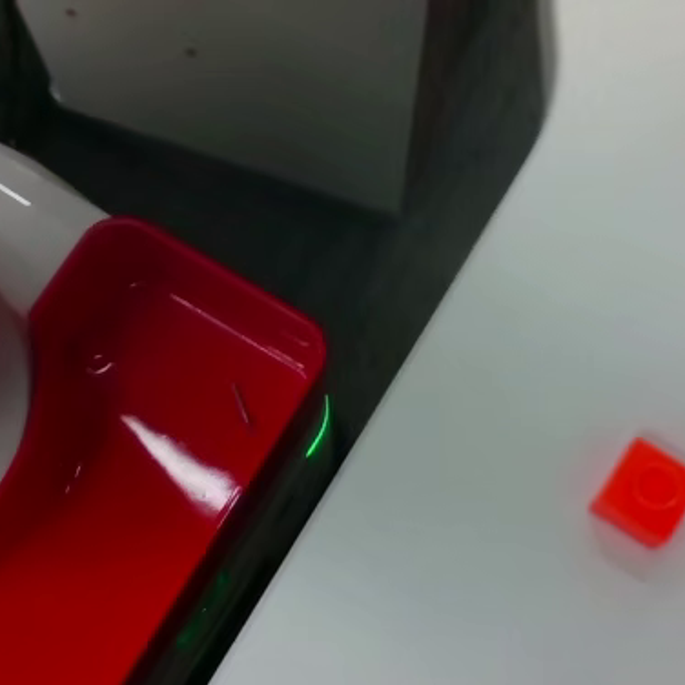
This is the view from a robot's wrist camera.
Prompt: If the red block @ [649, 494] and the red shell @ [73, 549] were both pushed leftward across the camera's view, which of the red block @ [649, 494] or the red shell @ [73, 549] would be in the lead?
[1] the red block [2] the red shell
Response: 2

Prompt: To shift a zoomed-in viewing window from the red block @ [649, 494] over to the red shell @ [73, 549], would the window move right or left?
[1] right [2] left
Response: 2

